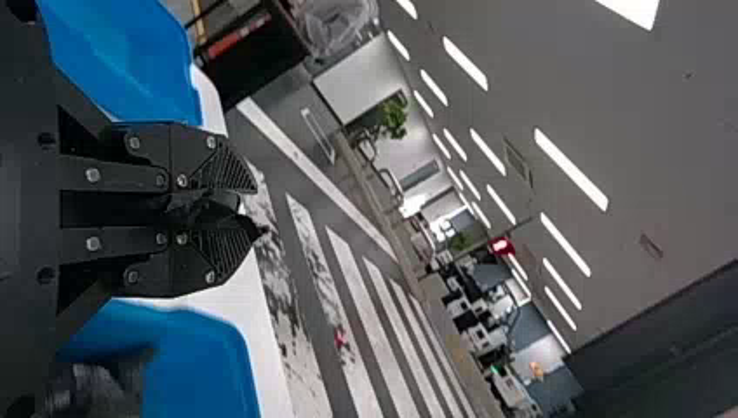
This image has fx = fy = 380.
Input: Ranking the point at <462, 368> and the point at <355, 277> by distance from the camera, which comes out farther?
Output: point at <462, 368>
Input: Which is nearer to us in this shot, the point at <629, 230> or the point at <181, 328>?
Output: point at <181, 328>
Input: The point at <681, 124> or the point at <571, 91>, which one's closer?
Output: point at <681, 124>
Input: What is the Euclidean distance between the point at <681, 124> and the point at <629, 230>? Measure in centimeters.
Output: 179
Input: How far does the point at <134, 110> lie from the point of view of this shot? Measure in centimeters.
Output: 49
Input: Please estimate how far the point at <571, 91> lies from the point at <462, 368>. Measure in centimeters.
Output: 499
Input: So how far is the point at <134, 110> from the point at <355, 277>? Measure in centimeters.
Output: 359
